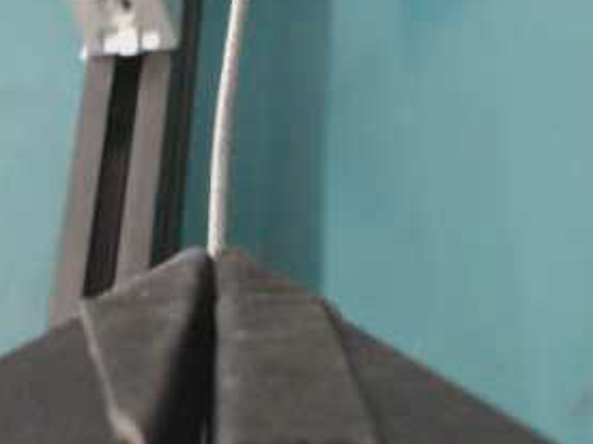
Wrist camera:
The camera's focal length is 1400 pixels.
Input: Based on this photo, what's the distance between the metal fitting at (121, 3) and the spot at pixel (381, 372) in centimeters? Answer in a sentence.
Output: It comes to 19.7 cm.
Input: Based on this photo, what's the distance between the spot at pixel (548, 348) and the spot at pixel (157, 204) in centimeters? Answer in a sentence.
Output: It comes to 8.4 cm.
Input: Based on this photo, what's the distance between the spot at pixel (420, 226) and the spot at pixel (323, 101) in centimeters? Answer in a sentence.
Output: It comes to 4.4 cm.
Input: Based on this photo, what's the distance between the spot at pixel (413, 256) and the spot at pixel (551, 174) in centimeters? Answer in a sentence.
Output: It comes to 3.6 cm.
Input: Tell me if the metal fitting at (121, 3) is beyond 12 cm from the camera. True or false?
Output: true
Input: Which object lies further away from the lens, the spot at pixel (323, 101) or the spot at pixel (381, 372)? Answer in a sentence.
Output: It's the spot at pixel (323, 101).
